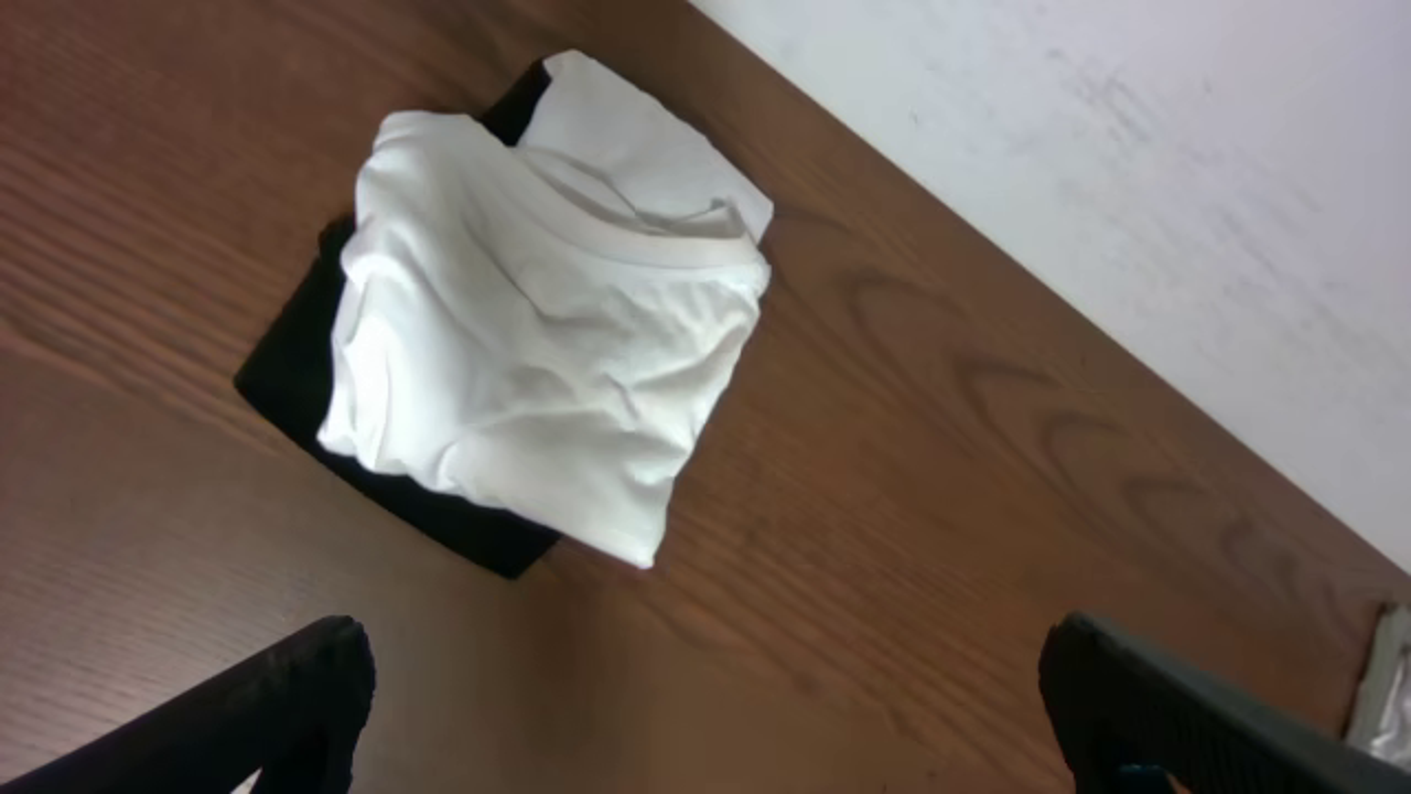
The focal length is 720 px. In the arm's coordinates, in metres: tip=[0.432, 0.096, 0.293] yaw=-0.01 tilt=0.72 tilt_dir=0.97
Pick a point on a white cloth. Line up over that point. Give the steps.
White cloth: at (556, 267)
Spot straight below the gripper: (448, 527)
Gap right in the image ≈ 0.033 m
Gap up in the image ≈ 0.120 m
Image right, in the arm's axes = (cos(yaw), sin(yaw)) = (cos(-0.01), sin(-0.01)) = (1.000, -0.010)
Image up, in the arm's axes = (-sin(yaw), cos(yaw)) = (0.010, 1.000)
Move = gap right × image right + gap up × image up = 0.033 × (1.000, -0.010) + 0.120 × (0.010, 1.000) = (0.034, 0.120) m
Target = tip + move = (0.432, 0.096) + (0.034, 0.120) = (0.466, 0.216) m
Length of the move = √(0.034² + 0.120²) = 0.125 m
Lined up to begin with (within 0.02 m)? 0.125 ≥ 0.02, so no
